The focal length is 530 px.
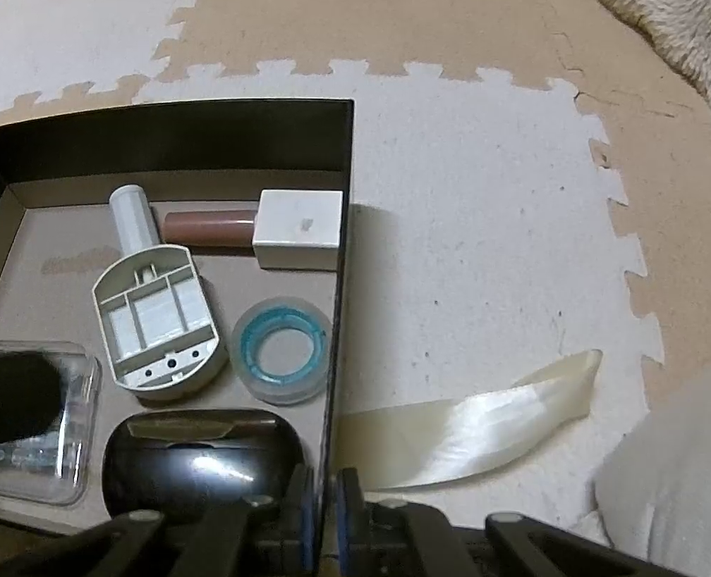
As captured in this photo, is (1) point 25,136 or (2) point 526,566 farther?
(1) point 25,136

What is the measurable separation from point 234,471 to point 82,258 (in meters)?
0.148

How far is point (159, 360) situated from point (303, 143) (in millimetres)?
112

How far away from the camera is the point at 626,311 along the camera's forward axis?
235 millimetres

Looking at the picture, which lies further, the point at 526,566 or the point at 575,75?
the point at 575,75

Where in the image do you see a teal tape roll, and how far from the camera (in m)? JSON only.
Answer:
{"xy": [281, 347], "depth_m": 0.218}

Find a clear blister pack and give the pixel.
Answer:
[73,418]

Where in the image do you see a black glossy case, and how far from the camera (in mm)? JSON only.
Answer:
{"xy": [199, 467], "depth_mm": 169}

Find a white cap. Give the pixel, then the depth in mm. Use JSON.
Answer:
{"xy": [298, 227], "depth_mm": 225}

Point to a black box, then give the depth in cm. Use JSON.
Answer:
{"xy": [171, 139], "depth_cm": 22.4}

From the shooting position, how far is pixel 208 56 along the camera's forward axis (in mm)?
326

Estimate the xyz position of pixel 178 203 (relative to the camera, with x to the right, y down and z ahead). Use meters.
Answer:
(-0.090, -0.045, 0.257)

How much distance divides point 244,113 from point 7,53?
0.328 meters

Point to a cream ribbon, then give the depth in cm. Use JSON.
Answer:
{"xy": [468, 418], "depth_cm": 19.7}

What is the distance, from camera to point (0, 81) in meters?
0.336

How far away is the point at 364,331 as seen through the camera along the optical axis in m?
0.228

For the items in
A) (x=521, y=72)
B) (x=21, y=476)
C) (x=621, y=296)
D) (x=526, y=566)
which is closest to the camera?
(x=526, y=566)

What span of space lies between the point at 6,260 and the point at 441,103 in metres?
0.267

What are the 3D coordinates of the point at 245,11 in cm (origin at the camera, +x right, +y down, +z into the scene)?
(-8.0, -21.3, 35.4)

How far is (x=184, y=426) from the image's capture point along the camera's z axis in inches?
7.04

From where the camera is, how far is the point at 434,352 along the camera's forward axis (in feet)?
0.735

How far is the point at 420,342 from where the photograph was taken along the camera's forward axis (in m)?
0.226

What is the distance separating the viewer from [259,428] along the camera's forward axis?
180 mm
